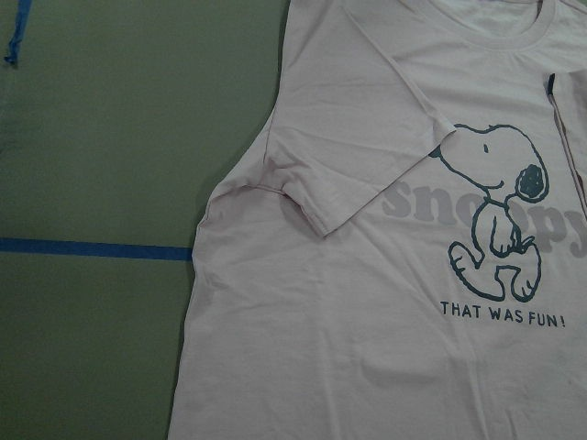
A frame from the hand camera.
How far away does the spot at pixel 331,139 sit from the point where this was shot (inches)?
14.8

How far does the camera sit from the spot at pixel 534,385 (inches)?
13.3

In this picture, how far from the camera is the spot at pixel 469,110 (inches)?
16.2

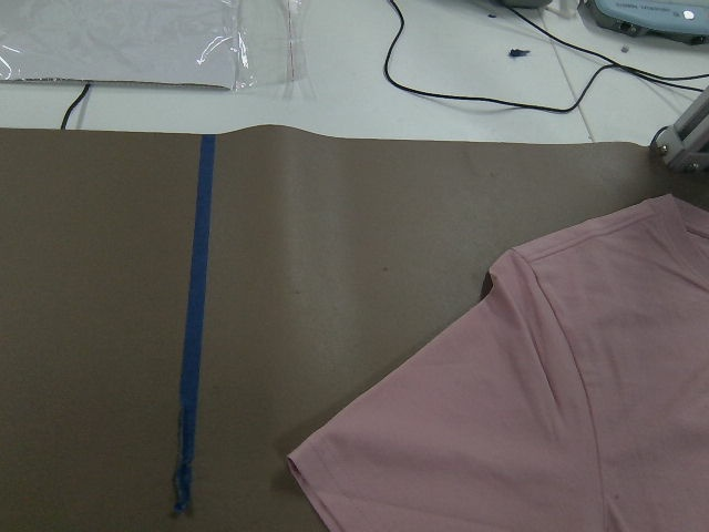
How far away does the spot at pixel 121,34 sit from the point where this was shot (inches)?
22.5

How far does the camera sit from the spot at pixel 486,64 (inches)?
25.0

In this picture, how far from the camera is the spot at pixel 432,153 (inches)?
15.9

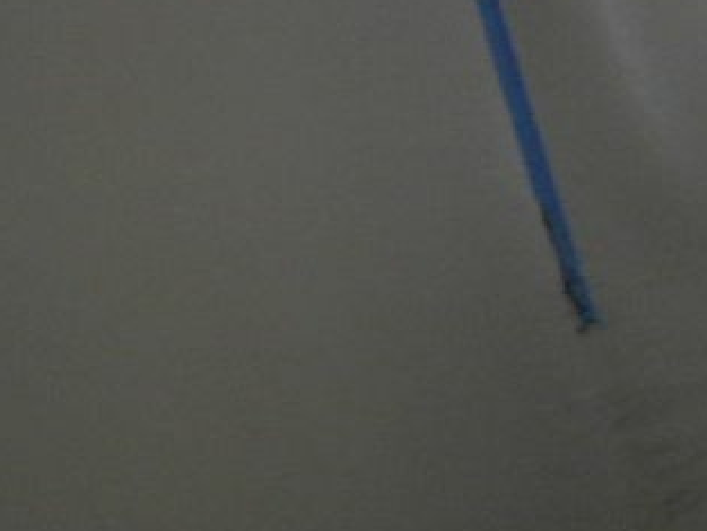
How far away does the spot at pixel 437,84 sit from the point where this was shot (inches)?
18.2

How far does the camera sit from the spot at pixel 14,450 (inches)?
15.7

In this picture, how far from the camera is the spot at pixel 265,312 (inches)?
16.7

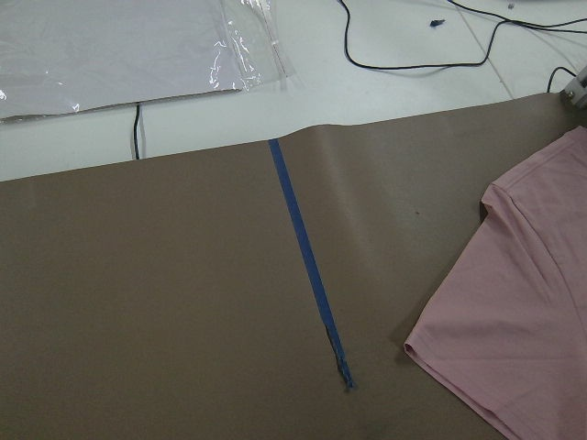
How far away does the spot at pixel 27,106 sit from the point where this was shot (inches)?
22.0

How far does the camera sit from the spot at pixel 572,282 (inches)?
16.3

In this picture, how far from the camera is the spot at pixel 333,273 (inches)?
15.5

